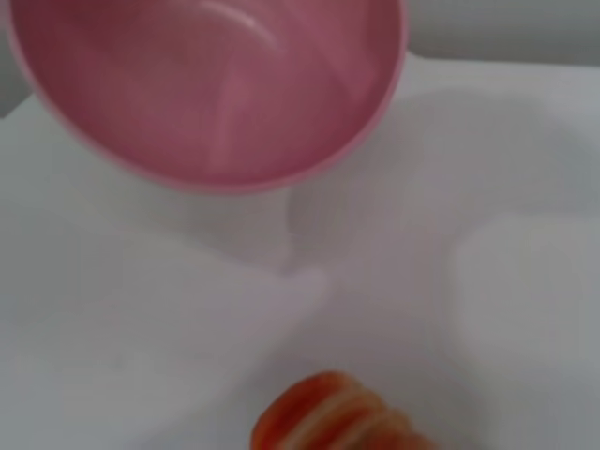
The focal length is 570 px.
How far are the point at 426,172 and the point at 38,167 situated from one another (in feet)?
1.010

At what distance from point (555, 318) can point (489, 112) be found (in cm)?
14.6

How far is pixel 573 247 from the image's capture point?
0.302 metres

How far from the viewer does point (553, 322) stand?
28.3 cm

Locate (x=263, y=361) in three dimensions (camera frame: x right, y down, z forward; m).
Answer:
(-0.023, 0.072, 0.303)

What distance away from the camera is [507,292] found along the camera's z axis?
0.297m

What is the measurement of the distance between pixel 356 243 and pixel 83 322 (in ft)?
0.551

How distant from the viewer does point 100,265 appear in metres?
0.360

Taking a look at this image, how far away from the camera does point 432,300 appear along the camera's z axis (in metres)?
0.304

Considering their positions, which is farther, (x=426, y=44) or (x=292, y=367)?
(x=426, y=44)

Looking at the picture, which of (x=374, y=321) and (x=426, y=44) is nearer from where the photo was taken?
(x=374, y=321)

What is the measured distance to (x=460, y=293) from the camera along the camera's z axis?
0.302 metres

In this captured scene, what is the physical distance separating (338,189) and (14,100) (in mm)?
556

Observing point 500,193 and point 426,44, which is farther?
point 426,44

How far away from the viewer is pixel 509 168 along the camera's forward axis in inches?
13.40

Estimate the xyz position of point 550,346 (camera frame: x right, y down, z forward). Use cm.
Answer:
(11.8, 5.8, 27.6)

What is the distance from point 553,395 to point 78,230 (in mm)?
302

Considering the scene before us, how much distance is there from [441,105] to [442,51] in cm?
6.8

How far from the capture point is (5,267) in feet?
1.267

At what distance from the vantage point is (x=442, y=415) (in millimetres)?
269

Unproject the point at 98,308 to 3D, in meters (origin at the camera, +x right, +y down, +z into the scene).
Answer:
(-0.124, 0.049, 0.342)
